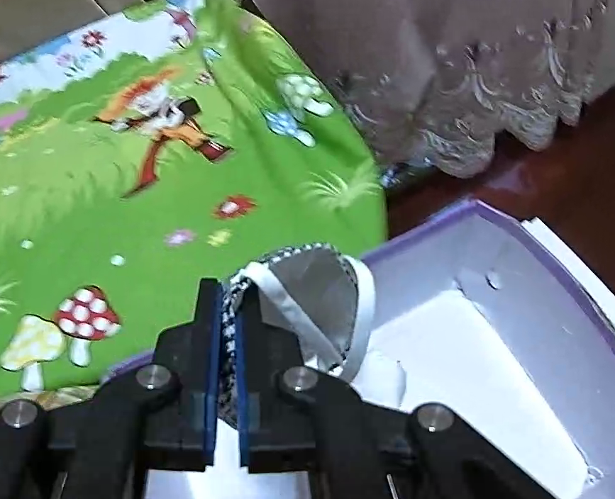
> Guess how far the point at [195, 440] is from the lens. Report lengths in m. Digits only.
0.071
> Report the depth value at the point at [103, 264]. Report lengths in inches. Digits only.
13.5
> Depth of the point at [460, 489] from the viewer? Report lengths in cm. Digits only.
5.8
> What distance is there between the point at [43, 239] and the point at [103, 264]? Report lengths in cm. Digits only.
9.1
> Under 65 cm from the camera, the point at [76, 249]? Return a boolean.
true
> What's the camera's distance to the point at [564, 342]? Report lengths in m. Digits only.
0.285
